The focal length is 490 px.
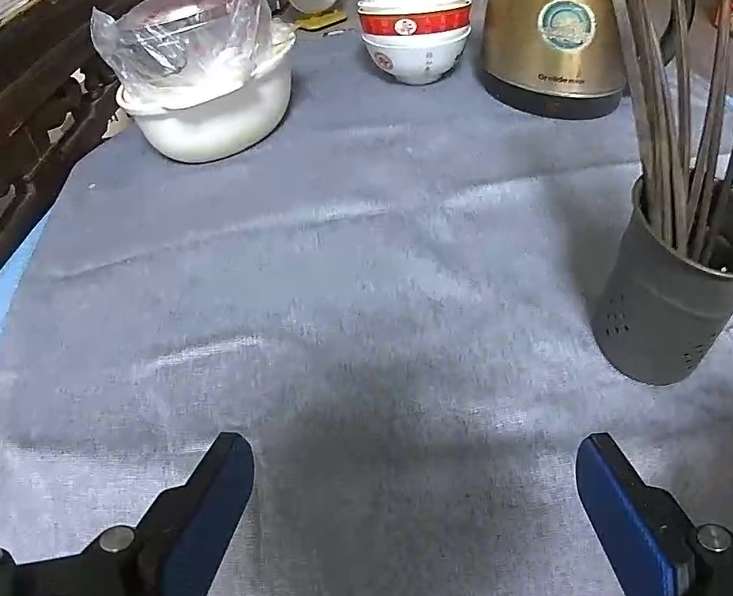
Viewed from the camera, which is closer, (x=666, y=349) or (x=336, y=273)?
(x=666, y=349)

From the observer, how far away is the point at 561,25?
35.4cm

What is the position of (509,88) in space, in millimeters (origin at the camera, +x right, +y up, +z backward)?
(135, 205, -429)

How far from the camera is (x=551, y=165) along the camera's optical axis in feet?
1.241

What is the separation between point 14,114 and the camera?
396mm

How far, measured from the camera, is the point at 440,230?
0.341 metres

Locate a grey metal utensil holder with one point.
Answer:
(684, 289)

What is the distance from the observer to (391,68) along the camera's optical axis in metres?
0.467

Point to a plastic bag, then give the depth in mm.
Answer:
(209, 82), 362 mm

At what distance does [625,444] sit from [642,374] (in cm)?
4.3

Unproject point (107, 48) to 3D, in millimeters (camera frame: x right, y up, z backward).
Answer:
(-237, 222, -353)

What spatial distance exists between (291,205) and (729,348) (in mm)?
336

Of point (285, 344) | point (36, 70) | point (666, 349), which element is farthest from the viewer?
point (36, 70)

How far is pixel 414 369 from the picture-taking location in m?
0.274

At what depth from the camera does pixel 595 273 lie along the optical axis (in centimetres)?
30.0

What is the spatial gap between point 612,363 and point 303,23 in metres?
2.562

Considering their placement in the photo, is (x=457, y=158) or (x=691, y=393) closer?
(x=691, y=393)

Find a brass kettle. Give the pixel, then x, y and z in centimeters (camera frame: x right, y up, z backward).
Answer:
(560, 10), at (16.2, 25.1, -34.7)

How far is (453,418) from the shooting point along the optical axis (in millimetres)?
253
